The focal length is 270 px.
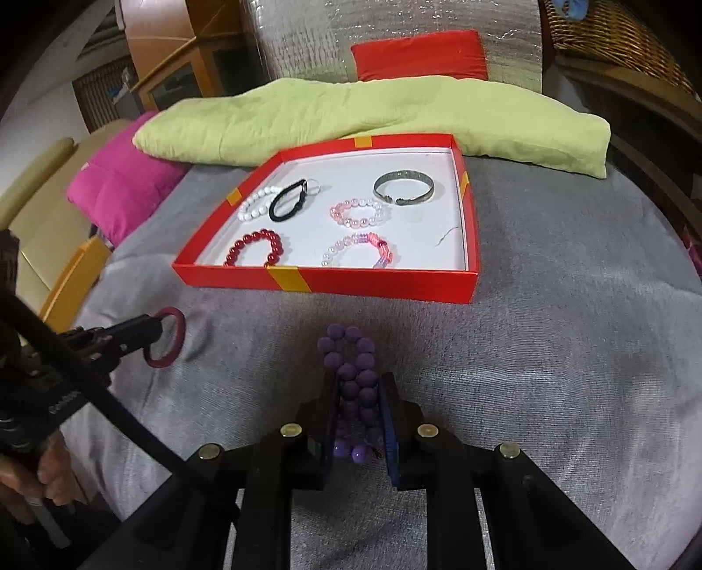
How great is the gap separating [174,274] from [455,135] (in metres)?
0.390

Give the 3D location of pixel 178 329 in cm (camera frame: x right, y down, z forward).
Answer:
(-12.1, 1.4, 15.5)

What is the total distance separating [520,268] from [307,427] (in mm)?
186

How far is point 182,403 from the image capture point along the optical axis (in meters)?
0.158

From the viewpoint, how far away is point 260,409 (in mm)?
148

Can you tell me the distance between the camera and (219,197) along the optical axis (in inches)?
14.20

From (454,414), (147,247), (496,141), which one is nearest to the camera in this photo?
(454,414)

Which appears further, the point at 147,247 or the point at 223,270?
the point at 147,247

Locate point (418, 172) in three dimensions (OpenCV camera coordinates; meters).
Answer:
(0.067, -0.146, 0.257)

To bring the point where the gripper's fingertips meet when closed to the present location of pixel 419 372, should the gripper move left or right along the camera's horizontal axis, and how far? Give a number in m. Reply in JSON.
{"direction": "right", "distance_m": 0.035}

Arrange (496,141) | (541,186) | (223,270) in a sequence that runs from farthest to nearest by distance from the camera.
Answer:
(496,141)
(541,186)
(223,270)

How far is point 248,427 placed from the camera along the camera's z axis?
14.2 cm

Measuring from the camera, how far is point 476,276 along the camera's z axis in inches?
5.69

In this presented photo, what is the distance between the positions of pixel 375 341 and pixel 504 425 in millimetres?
91

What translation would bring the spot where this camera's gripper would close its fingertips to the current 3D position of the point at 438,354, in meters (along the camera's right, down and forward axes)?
(0.047, -0.010, 0.021)

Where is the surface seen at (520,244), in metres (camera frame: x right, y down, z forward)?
(0.138, -0.054, 0.192)

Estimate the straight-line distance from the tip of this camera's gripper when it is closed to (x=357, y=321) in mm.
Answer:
53

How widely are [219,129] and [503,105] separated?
451 millimetres

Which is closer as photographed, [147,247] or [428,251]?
[428,251]

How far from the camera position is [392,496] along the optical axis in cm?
10.9

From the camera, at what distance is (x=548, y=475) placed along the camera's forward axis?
0.305 feet

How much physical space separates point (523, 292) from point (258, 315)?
19.5cm

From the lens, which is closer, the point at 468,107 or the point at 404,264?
the point at 404,264

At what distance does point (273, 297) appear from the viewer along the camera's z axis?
0.201 metres

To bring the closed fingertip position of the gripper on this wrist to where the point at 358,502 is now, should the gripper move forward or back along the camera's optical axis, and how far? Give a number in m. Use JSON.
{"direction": "back", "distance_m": 0.020}

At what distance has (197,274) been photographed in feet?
0.692

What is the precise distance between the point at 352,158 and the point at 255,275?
0.241 meters
